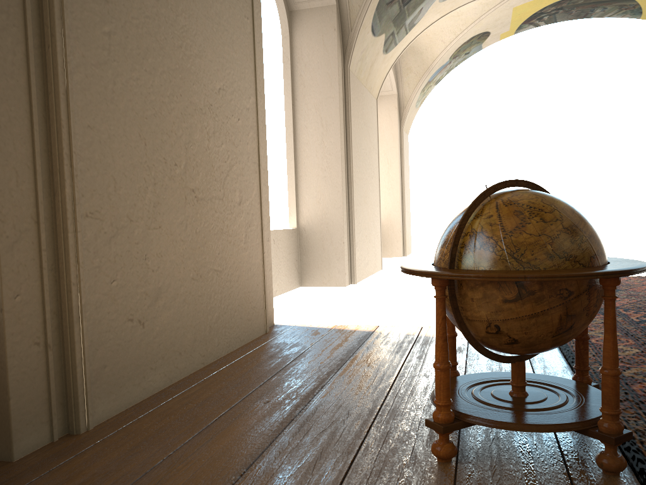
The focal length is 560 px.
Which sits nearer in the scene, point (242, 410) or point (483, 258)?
point (483, 258)

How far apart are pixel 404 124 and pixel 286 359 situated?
14.5 m

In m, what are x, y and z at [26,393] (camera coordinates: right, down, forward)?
(-1.67, 0.79, 3.15)

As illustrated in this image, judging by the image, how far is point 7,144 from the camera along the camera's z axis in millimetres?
3057

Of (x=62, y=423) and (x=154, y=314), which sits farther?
(x=154, y=314)

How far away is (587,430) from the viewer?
8.88 ft

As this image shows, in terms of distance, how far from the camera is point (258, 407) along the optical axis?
383 centimetres

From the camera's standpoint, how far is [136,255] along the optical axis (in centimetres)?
403

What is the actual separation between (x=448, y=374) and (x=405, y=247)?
15867 millimetres

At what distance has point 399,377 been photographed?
4.42 m

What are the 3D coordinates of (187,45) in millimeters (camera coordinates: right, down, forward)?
(-1165, -1779, 4791)

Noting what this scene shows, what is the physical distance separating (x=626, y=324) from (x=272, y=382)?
4.01m

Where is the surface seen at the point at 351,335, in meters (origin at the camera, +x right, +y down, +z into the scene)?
(0.31, 0.89, 6.12)

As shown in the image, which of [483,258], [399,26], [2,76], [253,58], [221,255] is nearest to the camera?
[483,258]

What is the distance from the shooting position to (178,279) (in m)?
4.59

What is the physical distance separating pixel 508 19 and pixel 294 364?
51.3 feet

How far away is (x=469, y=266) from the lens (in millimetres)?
2817

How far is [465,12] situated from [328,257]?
9.27m

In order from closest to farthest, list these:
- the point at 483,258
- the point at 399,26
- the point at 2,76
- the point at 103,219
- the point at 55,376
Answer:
1. the point at 483,258
2. the point at 2,76
3. the point at 55,376
4. the point at 103,219
5. the point at 399,26

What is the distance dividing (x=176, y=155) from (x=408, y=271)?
2.48m

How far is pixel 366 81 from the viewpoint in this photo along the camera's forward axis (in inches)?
487

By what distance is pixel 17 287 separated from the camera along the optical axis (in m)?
3.11

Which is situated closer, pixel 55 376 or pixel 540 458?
pixel 540 458
